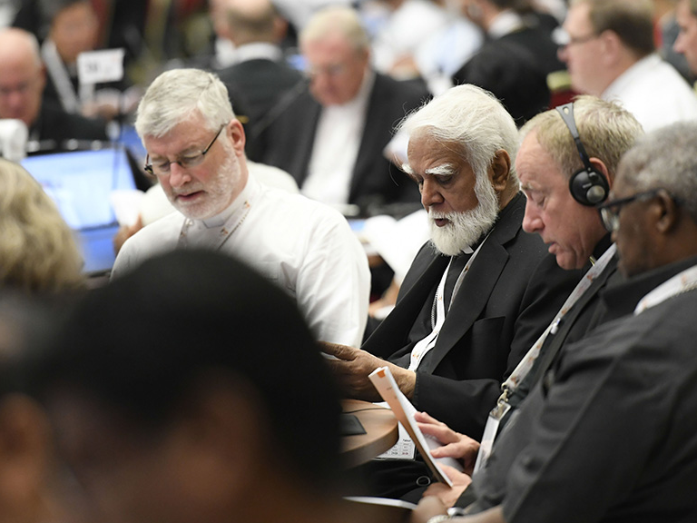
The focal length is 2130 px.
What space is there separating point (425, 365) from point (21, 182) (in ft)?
6.01

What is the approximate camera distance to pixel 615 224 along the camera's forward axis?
4368 mm

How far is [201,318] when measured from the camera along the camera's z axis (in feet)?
6.17

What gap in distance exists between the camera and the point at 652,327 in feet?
13.0

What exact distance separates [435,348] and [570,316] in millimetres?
1041

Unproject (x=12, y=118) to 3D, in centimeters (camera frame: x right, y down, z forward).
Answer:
(-172, -73, 1091)

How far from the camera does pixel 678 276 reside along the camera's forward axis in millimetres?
4132

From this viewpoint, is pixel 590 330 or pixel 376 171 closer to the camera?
pixel 590 330

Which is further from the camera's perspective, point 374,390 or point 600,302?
point 374,390

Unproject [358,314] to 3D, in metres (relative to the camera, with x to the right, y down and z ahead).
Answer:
(0.03, 0.16, 6.42)

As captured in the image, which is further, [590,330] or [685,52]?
[685,52]

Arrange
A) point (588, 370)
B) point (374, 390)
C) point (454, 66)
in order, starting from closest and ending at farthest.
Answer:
point (588, 370), point (374, 390), point (454, 66)

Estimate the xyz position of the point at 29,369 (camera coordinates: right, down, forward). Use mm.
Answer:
(-370, 125, 2474)

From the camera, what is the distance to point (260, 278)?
195cm

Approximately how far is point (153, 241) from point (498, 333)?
1.59 metres

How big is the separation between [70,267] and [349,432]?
1076mm

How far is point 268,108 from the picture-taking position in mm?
12802

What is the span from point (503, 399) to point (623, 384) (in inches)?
56.6

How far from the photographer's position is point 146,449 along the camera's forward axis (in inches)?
74.5

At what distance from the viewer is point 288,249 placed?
21.6 feet

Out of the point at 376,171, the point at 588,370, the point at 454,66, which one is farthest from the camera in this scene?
the point at 454,66

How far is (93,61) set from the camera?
1080 centimetres

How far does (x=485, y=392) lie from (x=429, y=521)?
3.63 ft
